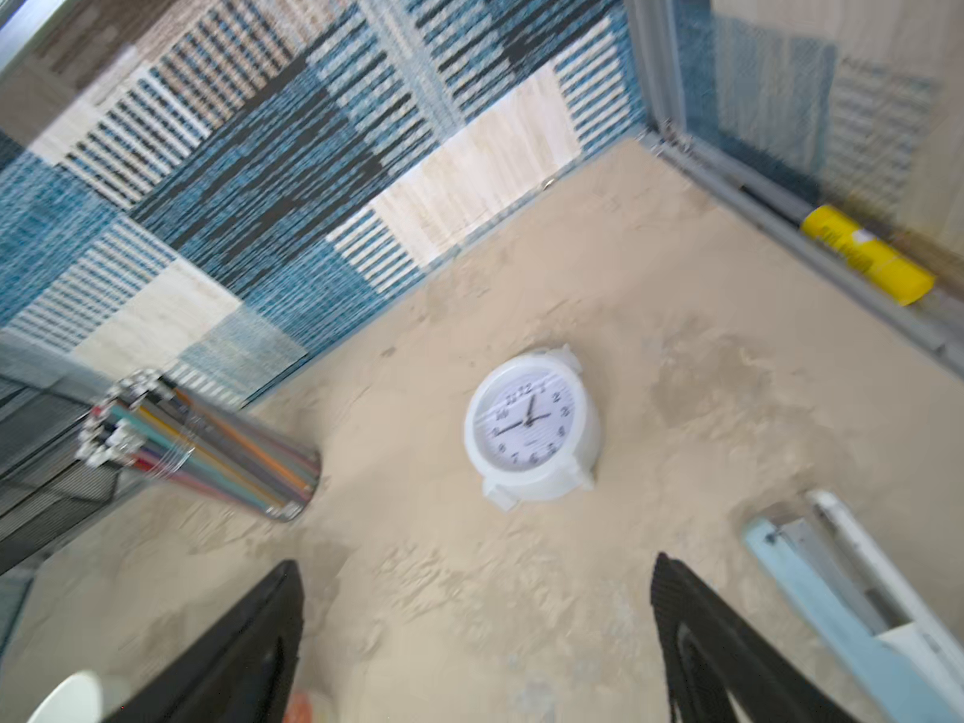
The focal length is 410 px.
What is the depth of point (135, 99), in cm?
37.6
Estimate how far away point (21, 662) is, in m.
0.571
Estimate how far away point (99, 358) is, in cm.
53.2
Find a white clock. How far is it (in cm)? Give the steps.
Position in the image: (532, 417)
Edges: (511, 359), (550, 498)
Apparent size = sqrt((550 - 511)^2 + (498 - 359)^2) = 144 px
Actual size: about 11.2 cm
Depth = focal length * actual size / apparent size = 410 * 11.2 / 144 = 31.9 cm
